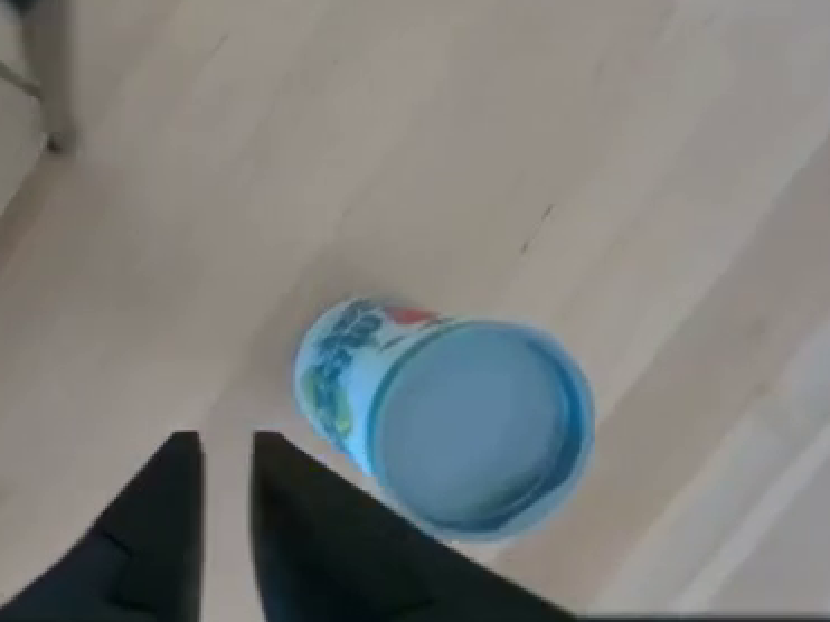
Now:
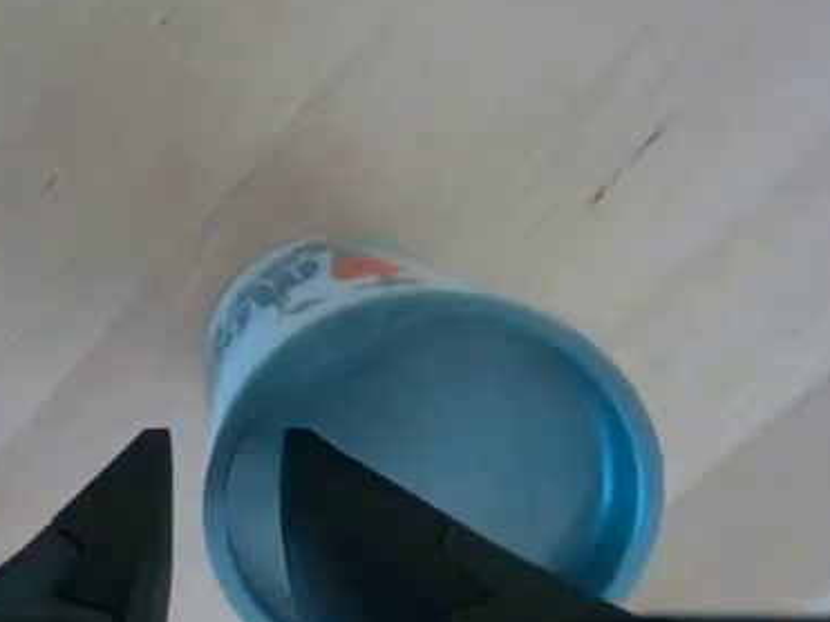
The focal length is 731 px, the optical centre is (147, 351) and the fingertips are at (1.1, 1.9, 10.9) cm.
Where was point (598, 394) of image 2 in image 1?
[555, 364]
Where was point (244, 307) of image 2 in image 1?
[338, 349]
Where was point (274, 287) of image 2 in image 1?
[355, 334]
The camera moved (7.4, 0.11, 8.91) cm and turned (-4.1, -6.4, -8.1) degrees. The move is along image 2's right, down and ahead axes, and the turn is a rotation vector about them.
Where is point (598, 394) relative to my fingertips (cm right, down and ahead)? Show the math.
Match in image 1: (555, 364)
Lens distortion: small
Without the rotation = (555, 364) rotated by (4.1, 6.4, 8.1) degrees = (666, 378)
Disparity in x = 666 - 598 = 68 px
Pixels from centre = 666 - 147 = 519 px
Depth = (focal length × move right - pixels from centre × move ahead) / disparity = (731 × 7.4 - 519 × 8.91) / 68 = (5409.4 - 4624.29) / 68 = 785.11 / 68 = 11.5 cm
Right of the camera = (x - centre x) × depth / focal length = (598 - 147) × 11.5 / 731 = 7.1 cm
Down from the camera = (y - centre y) × depth / focal length = (394 - 351) × 11.5 / 731 = 0.7 cm
From the fingertips = (right, down, depth) - fingertips = (7.1, 0.7, 11.5) - (1.1, 1.9, 10.9) = (6.0, -1.2, 0.6) cm
Between the fingers? no
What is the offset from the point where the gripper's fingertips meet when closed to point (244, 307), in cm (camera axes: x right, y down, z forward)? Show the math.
Match in image 1: (338, 349)
Lens distortion: small
Without the rotation = (338, 349) rotated by (4.1, 6.4, 8.1) degrees = (430, 330)
Disparity in x = 430 - 244 = 186 px
Pixels from centre = 430 - 147 = 283 px
Depth = (focal length × move right - pixels from centre × move ahead) / disparity = (731 × 7.4 - 283 × 8.91) / 186 = (5409.4 - 2521.53) / 186 = 2887.87 / 186 = 15.5 cm
Right of the camera = (x - centre x) × depth / focal length = (244 - 147) × 15.5 / 731 = 2.1 cm
Down from the camera = (y - centre y) × depth / focal length = (307 - 351) × 15.5 / 731 = -0.9 cm
From the fingertips = (right, down, depth) - fingertips = (2.1, -0.9, 15.5) - (1.1, 1.9, 10.9) = (1.0, -2.8, 4.6) cm
Between the fingers? no
